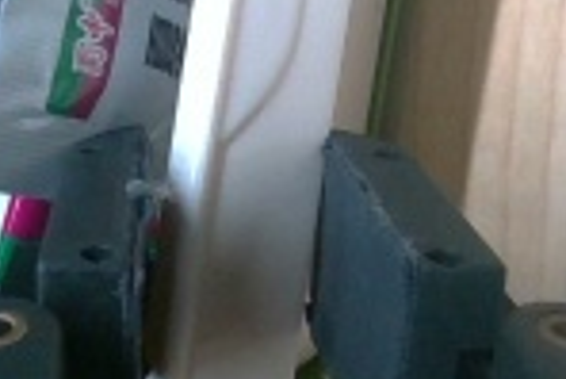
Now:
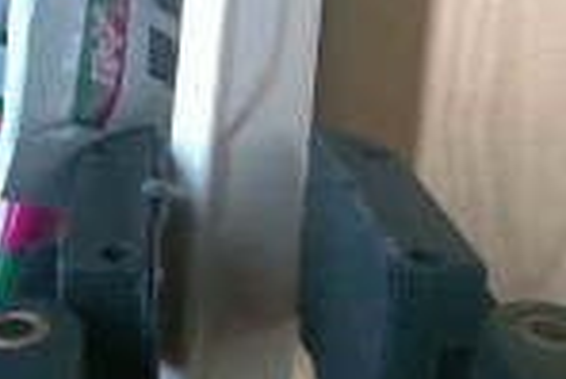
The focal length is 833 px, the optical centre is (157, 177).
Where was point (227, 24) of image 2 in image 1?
moved
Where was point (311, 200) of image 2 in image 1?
moved
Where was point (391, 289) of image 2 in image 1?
on the gripper
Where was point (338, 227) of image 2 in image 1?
on the gripper
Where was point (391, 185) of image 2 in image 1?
on the gripper
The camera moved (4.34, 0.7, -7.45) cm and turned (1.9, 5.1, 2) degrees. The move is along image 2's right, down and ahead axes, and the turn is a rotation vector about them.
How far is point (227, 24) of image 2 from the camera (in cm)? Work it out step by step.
In image 1: it moved, so can't triangulate
Estimated depth ≈ 9.4 cm
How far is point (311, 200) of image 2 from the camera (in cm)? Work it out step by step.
In image 1: it moved, so can't triangulate
Estimated depth ≈ 9.8 cm
